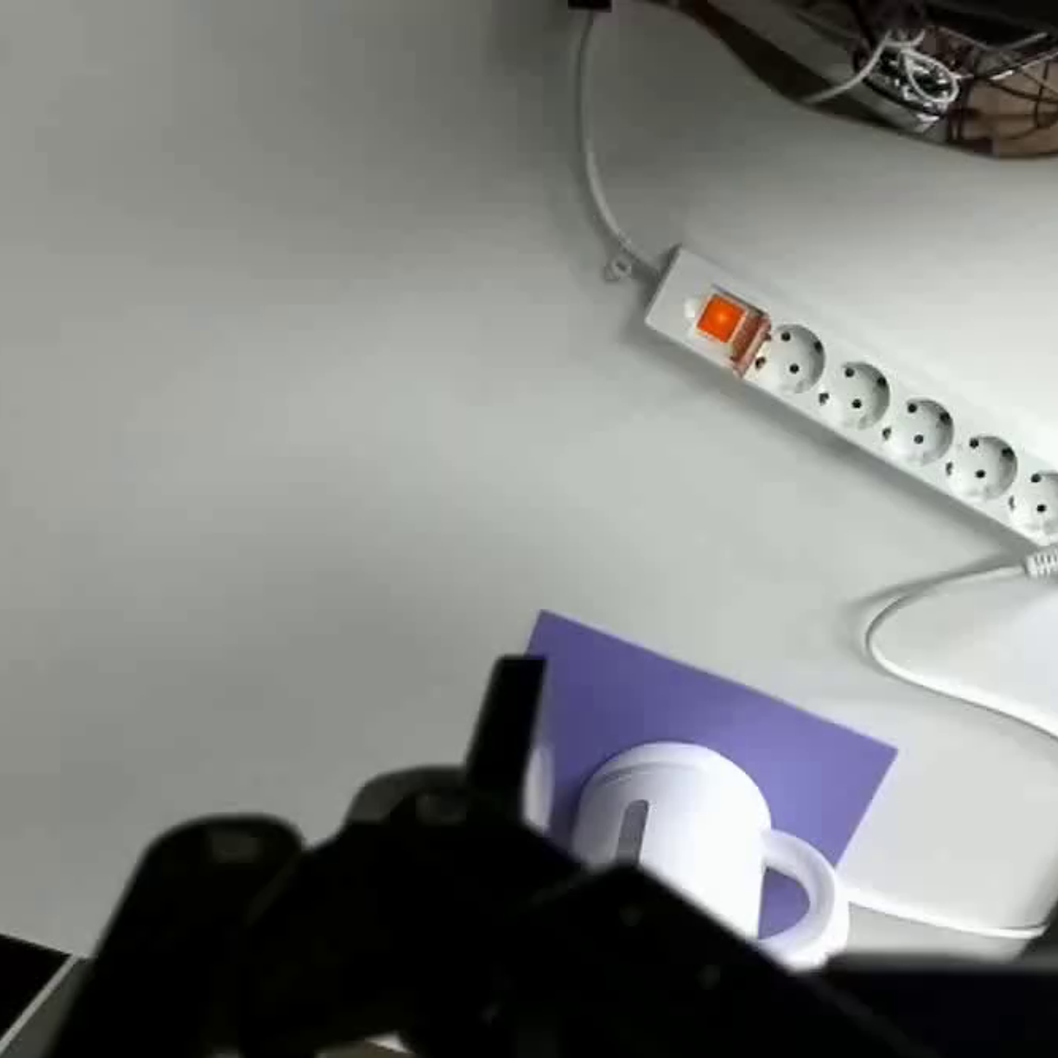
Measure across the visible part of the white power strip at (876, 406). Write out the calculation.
Real span ≈ 5.0 cm
Endpoints: (855, 445), (899, 367)
Span in the image = √((899 - 855)² + (445 - 367)²) = 90 px
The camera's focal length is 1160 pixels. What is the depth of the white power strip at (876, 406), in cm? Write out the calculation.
Depth = focal length × real span / span in the image = 1160 × 5.0 / 90 = 64.4 cm
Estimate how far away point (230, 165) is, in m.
0.69
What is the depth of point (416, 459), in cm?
74.9
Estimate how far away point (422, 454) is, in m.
0.75
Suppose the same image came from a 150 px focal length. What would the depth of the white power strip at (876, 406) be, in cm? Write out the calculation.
Depth = focal length × real span / span in the image = 150 × 5.0 / 90 = 8.3 cm
